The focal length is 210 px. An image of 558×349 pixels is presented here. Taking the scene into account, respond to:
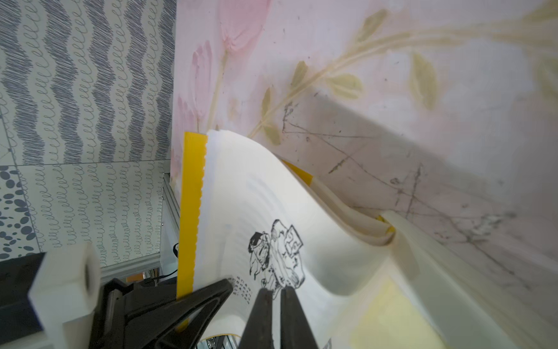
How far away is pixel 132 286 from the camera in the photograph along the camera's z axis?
0.189 meters

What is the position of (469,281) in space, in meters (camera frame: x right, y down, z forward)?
(0.080, 0.042, 0.092)

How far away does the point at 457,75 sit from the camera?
9.4 cm

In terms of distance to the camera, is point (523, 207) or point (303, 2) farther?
point (303, 2)

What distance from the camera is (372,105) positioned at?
0.124 meters

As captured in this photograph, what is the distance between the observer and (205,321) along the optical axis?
186mm

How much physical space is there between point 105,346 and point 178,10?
44.8cm

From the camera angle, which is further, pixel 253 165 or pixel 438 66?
pixel 253 165

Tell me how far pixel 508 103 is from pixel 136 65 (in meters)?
0.549

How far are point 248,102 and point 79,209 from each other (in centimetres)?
54.3

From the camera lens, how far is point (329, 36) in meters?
0.142

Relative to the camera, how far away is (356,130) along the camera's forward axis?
132 millimetres

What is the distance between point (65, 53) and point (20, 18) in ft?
0.193

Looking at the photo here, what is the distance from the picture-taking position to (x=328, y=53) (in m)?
0.144

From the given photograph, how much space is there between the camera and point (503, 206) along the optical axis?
87 mm

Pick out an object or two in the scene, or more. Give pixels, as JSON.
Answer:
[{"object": "pale yellow sticky note", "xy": [398, 322]}]

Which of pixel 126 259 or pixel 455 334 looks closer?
pixel 455 334

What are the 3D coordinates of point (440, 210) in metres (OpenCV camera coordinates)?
(0.076, 0.016, 0.103)
